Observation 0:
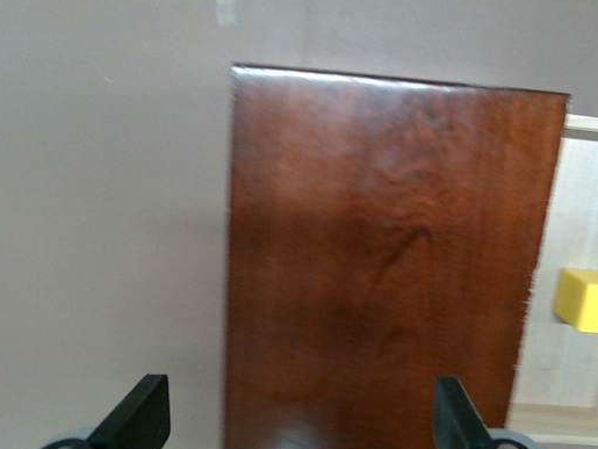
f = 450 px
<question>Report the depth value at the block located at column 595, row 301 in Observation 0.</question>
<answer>40.0 cm</answer>
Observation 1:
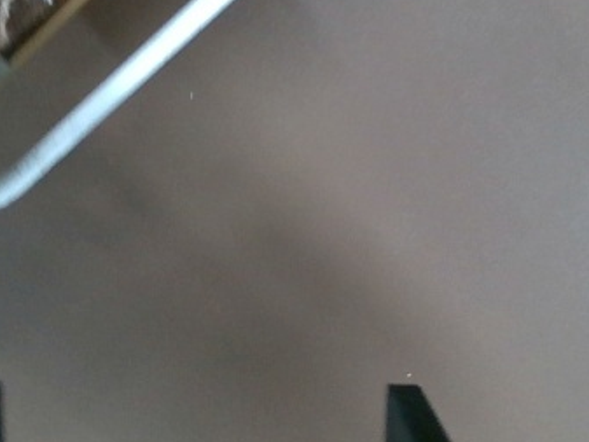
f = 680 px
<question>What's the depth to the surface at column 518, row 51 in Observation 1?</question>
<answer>35.5 cm</answer>
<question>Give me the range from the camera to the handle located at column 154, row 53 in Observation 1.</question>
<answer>22.6 cm</answer>
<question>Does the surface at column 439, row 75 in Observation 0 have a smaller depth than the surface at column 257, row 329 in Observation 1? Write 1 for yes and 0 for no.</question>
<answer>0</answer>
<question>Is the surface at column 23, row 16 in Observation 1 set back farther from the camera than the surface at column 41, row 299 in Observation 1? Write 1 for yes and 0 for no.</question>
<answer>0</answer>
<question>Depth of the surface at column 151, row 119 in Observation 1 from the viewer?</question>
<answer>35.6 cm</answer>
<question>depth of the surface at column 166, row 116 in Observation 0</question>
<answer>56.3 cm</answer>
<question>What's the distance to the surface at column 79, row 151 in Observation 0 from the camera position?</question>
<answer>58.2 cm</answer>
